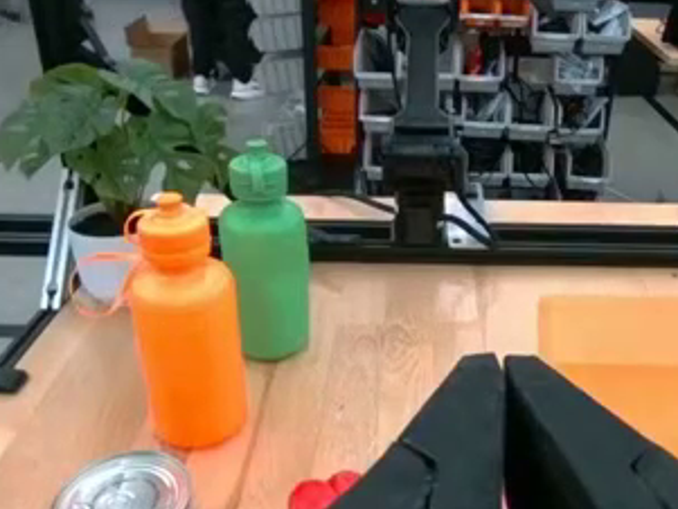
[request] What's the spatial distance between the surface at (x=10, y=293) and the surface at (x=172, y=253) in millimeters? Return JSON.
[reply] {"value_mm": 2300}
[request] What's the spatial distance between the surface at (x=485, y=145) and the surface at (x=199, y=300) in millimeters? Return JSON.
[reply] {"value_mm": 2148}
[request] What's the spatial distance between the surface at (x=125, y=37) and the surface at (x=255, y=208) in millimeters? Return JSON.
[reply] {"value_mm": 4582}
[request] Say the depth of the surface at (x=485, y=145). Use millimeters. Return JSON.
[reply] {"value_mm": 2529}
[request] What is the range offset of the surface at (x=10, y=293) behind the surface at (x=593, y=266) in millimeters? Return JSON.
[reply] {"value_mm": 1775}
